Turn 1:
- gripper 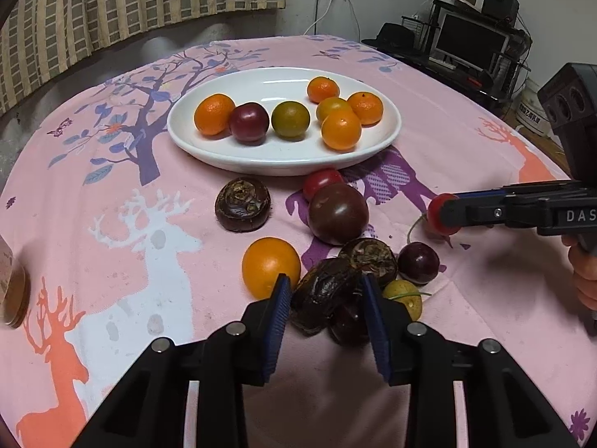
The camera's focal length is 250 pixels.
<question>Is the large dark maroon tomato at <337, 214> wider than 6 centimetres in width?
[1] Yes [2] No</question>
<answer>2</answer>
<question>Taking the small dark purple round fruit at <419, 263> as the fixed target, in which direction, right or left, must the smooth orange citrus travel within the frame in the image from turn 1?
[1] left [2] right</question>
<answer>2</answer>
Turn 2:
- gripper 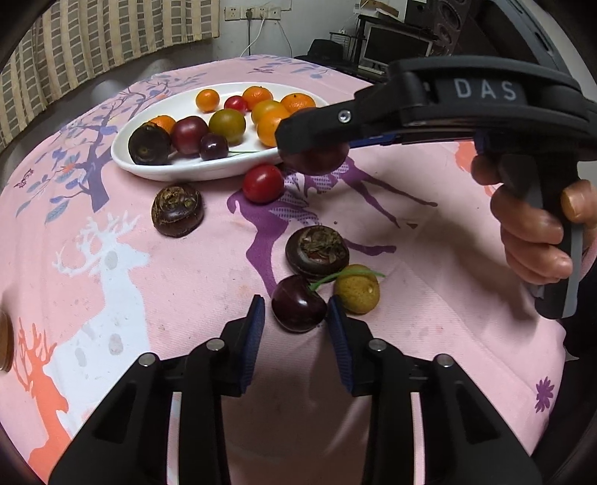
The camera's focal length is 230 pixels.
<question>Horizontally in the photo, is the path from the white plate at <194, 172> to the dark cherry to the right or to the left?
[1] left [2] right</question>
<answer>2</answer>
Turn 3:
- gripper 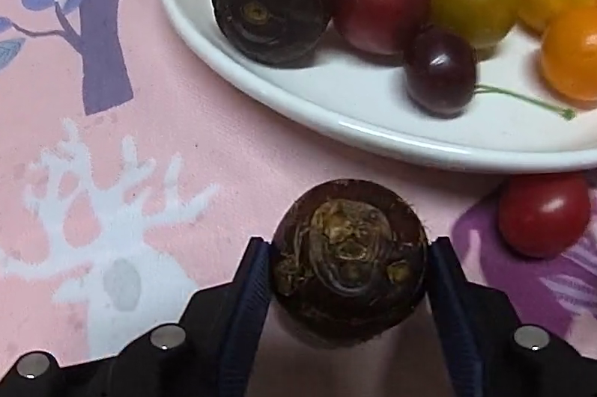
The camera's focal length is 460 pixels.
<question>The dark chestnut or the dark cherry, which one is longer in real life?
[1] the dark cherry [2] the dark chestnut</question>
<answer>2</answer>
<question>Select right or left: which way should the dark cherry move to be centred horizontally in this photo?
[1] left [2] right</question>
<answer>1</answer>
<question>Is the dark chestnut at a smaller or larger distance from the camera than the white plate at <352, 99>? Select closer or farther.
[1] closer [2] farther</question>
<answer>1</answer>
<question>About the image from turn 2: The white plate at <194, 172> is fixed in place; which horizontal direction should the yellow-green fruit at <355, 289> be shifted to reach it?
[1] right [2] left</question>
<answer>2</answer>
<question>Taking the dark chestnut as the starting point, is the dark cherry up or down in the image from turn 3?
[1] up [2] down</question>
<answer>1</answer>
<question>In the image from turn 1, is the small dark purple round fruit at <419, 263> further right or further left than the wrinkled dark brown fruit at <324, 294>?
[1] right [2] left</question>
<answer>1</answer>
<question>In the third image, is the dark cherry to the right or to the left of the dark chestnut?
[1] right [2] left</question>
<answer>1</answer>
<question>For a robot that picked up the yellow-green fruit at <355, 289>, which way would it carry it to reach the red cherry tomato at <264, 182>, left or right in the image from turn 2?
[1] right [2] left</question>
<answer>2</answer>
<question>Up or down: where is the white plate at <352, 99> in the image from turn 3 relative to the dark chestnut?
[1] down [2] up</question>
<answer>2</answer>
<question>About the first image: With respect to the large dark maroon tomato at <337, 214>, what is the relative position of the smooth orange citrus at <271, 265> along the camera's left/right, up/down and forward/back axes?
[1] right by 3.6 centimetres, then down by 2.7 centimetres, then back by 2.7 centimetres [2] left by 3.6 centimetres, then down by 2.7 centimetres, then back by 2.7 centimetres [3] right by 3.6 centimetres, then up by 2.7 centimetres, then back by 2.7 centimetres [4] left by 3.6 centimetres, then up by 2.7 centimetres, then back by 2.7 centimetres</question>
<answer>2</answer>
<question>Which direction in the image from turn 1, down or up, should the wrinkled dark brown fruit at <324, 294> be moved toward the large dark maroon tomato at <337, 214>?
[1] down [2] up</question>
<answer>2</answer>
